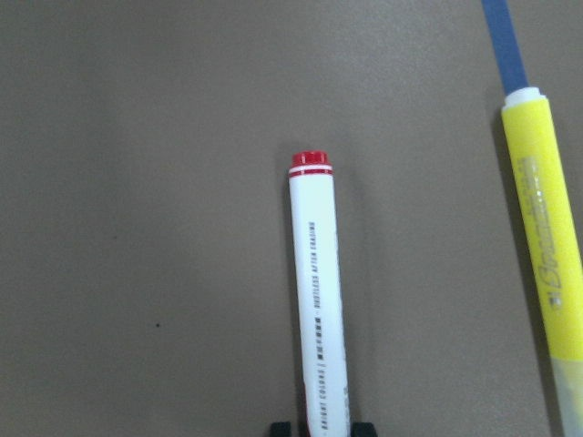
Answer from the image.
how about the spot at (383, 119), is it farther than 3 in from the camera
yes
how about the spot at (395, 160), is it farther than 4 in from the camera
yes
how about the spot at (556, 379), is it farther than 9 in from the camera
no
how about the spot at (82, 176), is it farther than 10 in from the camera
no
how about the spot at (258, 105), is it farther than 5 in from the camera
yes
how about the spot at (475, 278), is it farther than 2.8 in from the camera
yes
